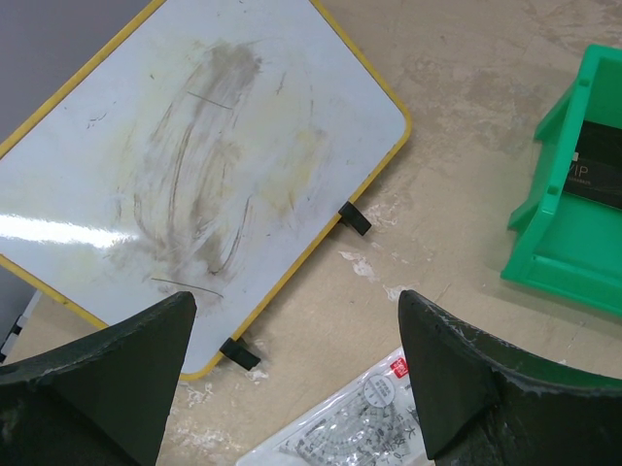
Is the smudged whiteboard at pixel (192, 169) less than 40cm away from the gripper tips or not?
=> yes
